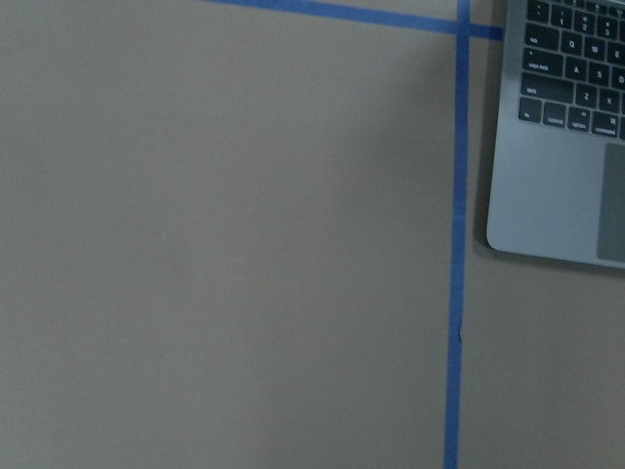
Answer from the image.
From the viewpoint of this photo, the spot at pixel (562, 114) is 13 in away.
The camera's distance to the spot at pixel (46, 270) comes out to 11 in.
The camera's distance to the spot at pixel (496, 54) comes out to 13 in.
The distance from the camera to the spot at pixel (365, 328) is 12 in.
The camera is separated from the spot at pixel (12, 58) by 11 in.
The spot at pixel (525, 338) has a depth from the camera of 12 in.
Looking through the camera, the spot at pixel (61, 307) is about 11 in away.
